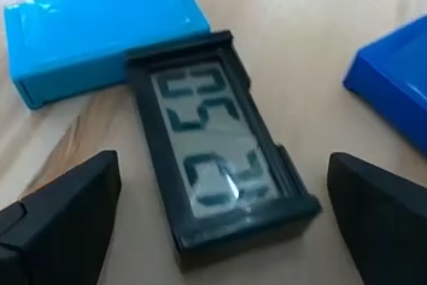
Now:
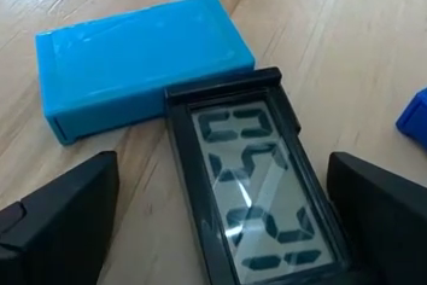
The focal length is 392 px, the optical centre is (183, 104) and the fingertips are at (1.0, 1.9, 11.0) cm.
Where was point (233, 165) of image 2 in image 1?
[189, 117]
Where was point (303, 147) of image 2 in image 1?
[253, 100]
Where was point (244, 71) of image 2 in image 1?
[199, 35]
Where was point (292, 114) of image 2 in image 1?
[243, 70]
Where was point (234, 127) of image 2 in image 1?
[190, 84]
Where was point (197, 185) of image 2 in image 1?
[156, 137]
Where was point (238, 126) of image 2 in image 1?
[194, 83]
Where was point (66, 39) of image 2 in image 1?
[33, 10]
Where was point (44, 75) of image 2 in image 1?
[11, 43]
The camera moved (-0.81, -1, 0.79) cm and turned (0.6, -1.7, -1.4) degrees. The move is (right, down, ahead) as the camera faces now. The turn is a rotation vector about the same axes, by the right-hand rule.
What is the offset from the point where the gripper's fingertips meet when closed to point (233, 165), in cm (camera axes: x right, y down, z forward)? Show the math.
In image 1: (189, 117)
Lens distortion: small
With the camera's turn undone = (189, 117) rotated by (-0.6, 1.7, 1.4) degrees = (200, 121)
Shift in y = 121 − 165 = -44 px
Pixels from centre = 121 − 104 = 17 px
Depth = (focal length × move down − pixels from centre × move ahead) ÷ shift = (392 × (-1) − 17 × 0.79) ÷ (-44) = (-392 − 13.43) ÷ (-44) = -405.43 ÷ (-44) = 9.2 cm
Right of the camera = (x − centre x) × depth ÷ focal length = (233 − 183) × 9.2 ÷ 392 = 1.2 cm
Down from the camera = (y − centre y) × depth ÷ focal length = (165 − 104) × 9.2 ÷ 392 = 1.4 cm
From the fingertips = (right, down, depth) − fingertips = (1.2, 1.4, 9.2) − (1.0, 1.9, 11.0) = (0.2, -0.5, -1.8) cm
Between the fingers? maybe
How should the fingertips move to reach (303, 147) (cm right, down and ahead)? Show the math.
In image 1: (253, 100)
Lens distortion: small
With the camera's turn undone = (253, 100) rotated by (-0.6, 1.7, 1.4) degrees = (265, 106)
Shift in y = 106 − 147 = -41 px
Pixels from centre = 106 − 104 = 2 px
Depth = (focal length × move down − pixels from centre × move ahead) ÷ shift = (392 × (-1) − 2 × 0.79) ÷ (-41) = (-392 − 1.58) ÷ (-41) = -393.58 ÷ (-41) = 9.6 cm
Right of the camera = (x − centre x) × depth ÷ focal length = (303 − 183) × 9.6 ÷ 392 = 2.9 cm
Down from the camera = (y − centre y) × depth ÷ focal length = (147 − 104) × 9.6 ÷ 392 = 1.1 cm
From the fingertips = (right, down, depth) − fingertips = (2.9, 1.1, 9.6) − (1.0, 1.9, 11.0) = (1.9, -0.8, -1.4) cm
Between the fingers? maybe
